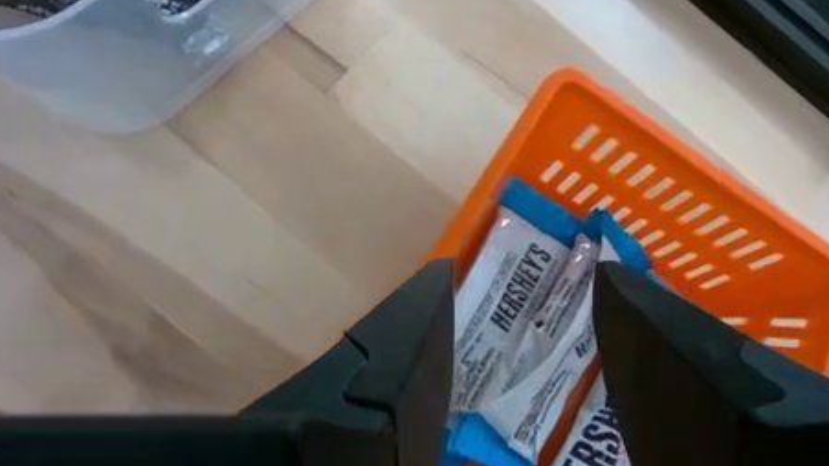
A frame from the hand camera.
If we only count the gripper's forward direction, how far is the orange basket seen at (736, 254) from the fingertips?
a) 0.048 m b) 0.079 m c) 0.017 m d) 0.029 m
b
Sideways distance, fingertips to the orange basket seen at (736, 254)?
a) right: 0.071 m b) left: 0.071 m
a
